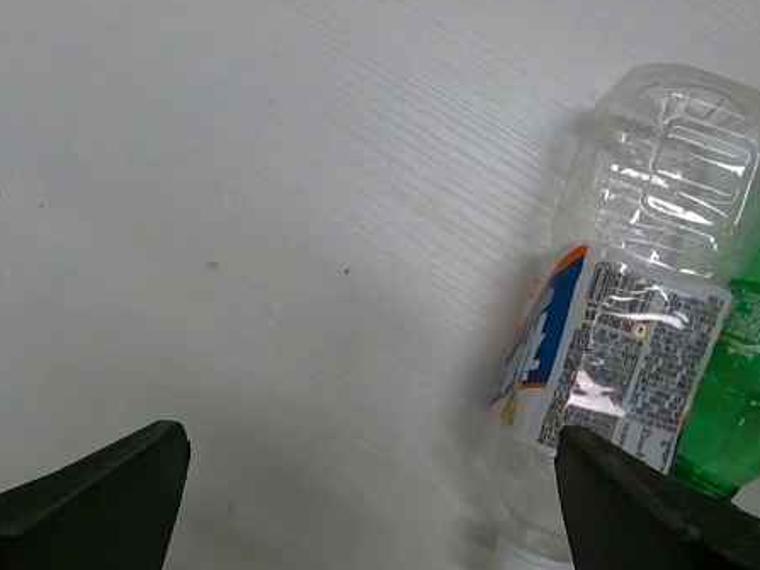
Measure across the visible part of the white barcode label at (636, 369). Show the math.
Actual size ≈ 5.3 cm
Edge pixels: (549, 337), (694, 391)
Size in the image = √((694 - 549)² + (391 - 337)²) = 155 px
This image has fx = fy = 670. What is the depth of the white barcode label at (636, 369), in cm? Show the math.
Depth = focal length · actual size / size in the image = 670 · 5.3 / 155 = 22.9 cm
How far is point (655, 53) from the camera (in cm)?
27.8
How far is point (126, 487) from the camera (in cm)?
11.8
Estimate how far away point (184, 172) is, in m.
0.28
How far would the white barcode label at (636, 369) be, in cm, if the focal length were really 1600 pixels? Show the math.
Depth = focal length · actual size / size in the image = 1600 · 5.3 / 155 = 54.7 cm
